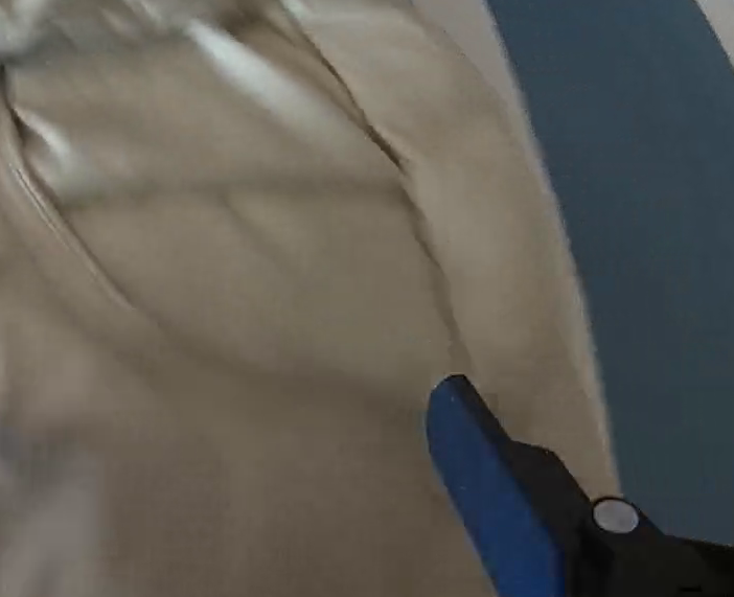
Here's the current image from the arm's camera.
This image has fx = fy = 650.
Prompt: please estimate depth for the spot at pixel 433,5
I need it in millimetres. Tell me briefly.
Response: Looks like 218 millimeters.

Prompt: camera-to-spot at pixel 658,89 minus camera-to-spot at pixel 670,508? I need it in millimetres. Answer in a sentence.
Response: It's 52 millimeters farther away.

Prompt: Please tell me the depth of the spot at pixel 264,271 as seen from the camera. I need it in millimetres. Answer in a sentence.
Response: It's roughly 143 millimeters from the lens.

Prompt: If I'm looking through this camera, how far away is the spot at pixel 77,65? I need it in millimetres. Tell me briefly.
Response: Approximately 162 millimeters.

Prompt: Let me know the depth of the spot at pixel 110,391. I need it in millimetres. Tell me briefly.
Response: Around 124 millimeters.

